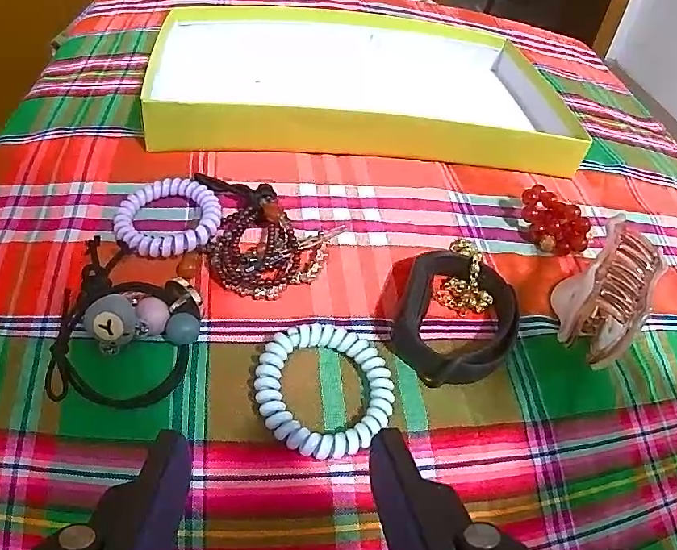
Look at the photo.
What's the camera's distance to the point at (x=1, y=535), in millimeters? 124
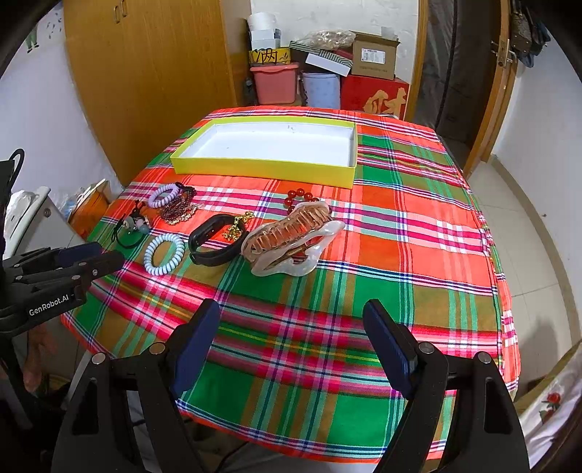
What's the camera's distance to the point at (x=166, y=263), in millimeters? 212
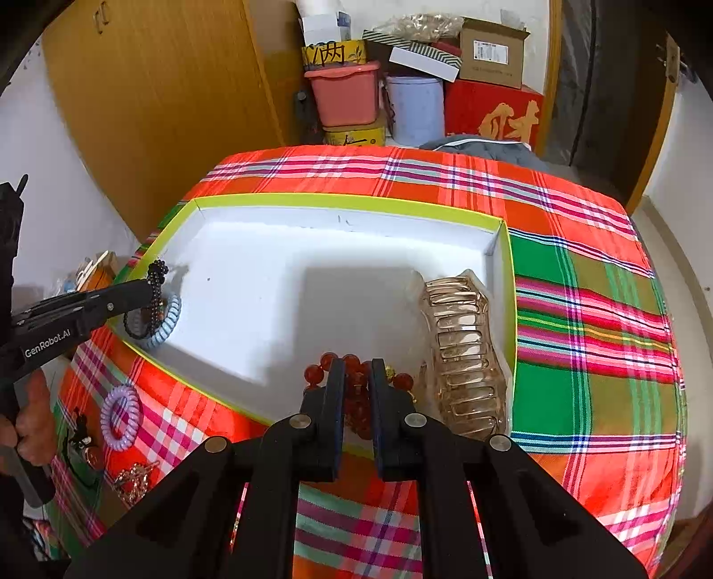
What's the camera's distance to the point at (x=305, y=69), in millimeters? 630
